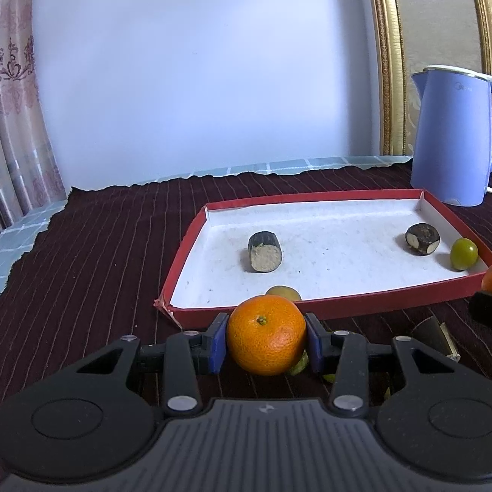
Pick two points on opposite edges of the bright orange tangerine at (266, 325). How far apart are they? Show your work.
True span: about 3.9 cm
Edges: (266, 294), (266, 376)
Span in pixels = 376 - 294 = 82 px
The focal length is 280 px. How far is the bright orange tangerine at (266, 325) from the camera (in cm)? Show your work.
Depth = focal length * true span / span in pixels = 280 * 3.9 / 82 = 13.3 cm
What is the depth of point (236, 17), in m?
0.622
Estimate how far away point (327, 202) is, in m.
0.368
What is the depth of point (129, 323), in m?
0.245
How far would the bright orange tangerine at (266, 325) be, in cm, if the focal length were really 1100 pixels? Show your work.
Depth = focal length * true span / span in pixels = 1100 * 3.9 / 82 = 52.3 cm
